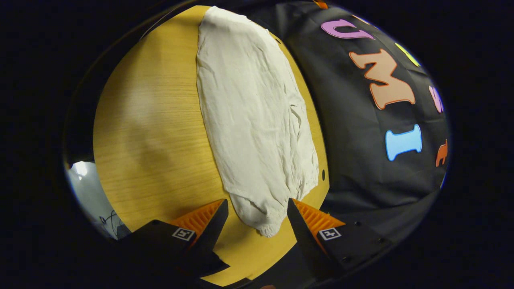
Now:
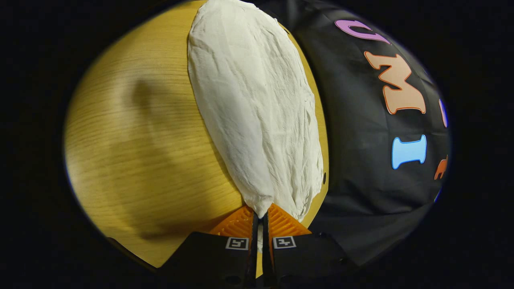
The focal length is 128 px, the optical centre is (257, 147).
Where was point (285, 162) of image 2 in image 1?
[276, 152]
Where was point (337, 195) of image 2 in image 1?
[338, 192]
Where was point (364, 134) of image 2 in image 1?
[356, 131]
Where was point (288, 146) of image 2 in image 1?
[277, 140]
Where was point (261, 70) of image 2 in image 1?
[253, 85]
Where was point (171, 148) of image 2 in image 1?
[197, 136]
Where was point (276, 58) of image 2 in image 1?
[264, 73]
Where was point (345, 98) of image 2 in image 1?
[336, 100]
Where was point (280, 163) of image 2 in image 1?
[271, 150]
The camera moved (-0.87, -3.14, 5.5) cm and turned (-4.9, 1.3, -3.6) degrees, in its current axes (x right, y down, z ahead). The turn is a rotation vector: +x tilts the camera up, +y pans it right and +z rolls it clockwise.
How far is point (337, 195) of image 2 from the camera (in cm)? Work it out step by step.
In image 1: (338, 192)
Lens distortion: too large to triangulate
Depth by eye: about 59.1 cm
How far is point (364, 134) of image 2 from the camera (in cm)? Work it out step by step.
In image 1: (356, 131)
Lens distortion: too large to triangulate
Depth by eye: about 44.0 cm
